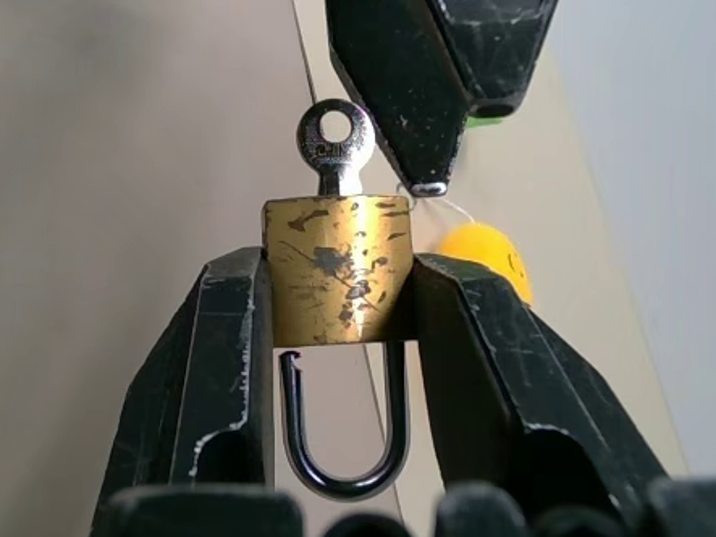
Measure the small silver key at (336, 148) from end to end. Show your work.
Real span ≈ 1.6 cm
Endpoints: (336, 99), (336, 194)
Span in pixels = 194 − 99 = 95 px
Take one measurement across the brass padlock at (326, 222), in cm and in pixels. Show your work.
Real span ≈ 2.4 cm
Endpoints: (264, 227), (409, 217)
Span in pixels = √((409 − 264)² + (227 − 217)²) = 145 px
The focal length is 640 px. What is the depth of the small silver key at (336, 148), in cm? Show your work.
Depth = focal length × real span / span in pixels = 640 × 1.6 / 95 = 10.8 cm
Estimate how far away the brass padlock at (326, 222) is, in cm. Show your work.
Depth = focal length × real span / span in pixels = 640 × 2.4 / 145 = 10.6 cm
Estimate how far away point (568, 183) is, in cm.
51.3
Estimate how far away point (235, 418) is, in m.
0.064
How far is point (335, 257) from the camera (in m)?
0.102
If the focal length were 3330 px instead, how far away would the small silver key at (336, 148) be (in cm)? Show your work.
Depth = focal length × real span / span in pixels = 3330 × 1.6 / 95 = 56.1 cm
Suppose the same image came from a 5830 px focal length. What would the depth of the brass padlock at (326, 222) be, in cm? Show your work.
Depth = focal length × real span / span in pixels = 5830 × 2.4 / 145 = 96.5 cm
